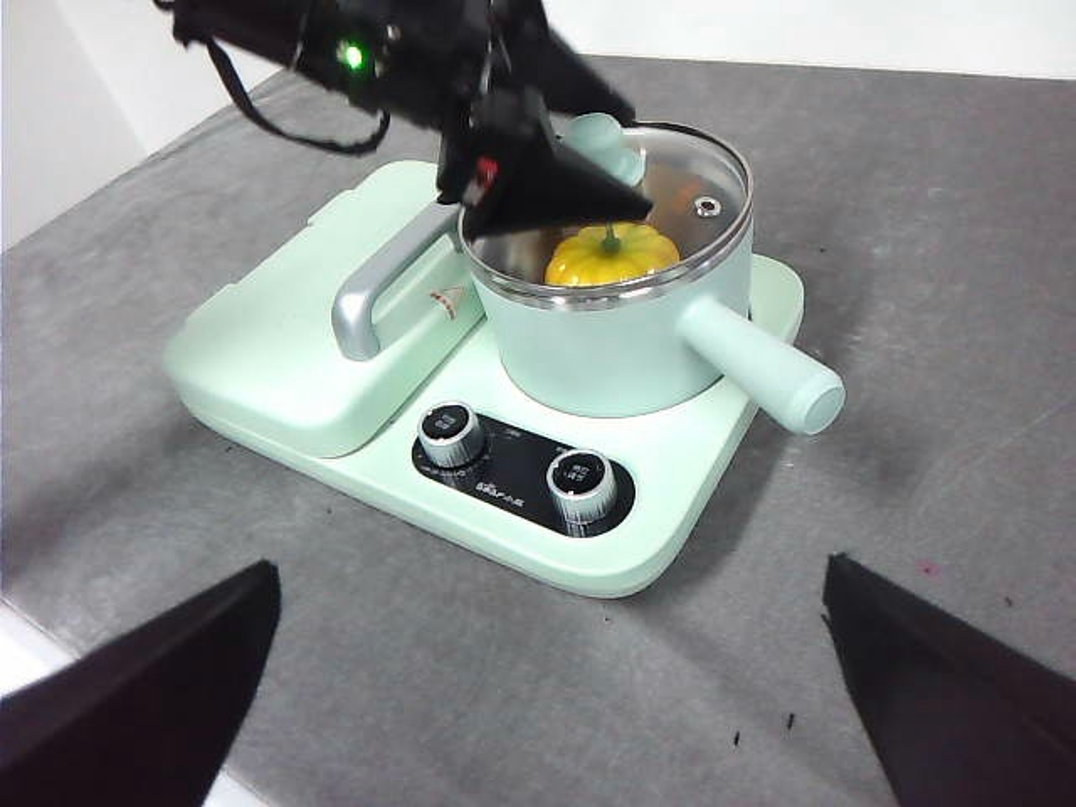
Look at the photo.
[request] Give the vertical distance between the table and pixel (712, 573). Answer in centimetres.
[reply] 0.0 centimetres
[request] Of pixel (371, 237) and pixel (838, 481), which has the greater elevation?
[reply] Pixel (371, 237)
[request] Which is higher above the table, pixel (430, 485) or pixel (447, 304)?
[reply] Pixel (447, 304)
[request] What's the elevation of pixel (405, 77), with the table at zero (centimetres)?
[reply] 23.9 centimetres
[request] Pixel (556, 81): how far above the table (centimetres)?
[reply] 20.8 centimetres
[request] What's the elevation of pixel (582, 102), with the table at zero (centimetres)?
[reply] 19.3 centimetres
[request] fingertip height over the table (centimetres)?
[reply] 25.9 centimetres
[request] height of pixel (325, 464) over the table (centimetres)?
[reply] 5.4 centimetres
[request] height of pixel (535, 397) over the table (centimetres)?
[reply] 6.0 centimetres
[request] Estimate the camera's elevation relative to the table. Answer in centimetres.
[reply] 36.7 centimetres
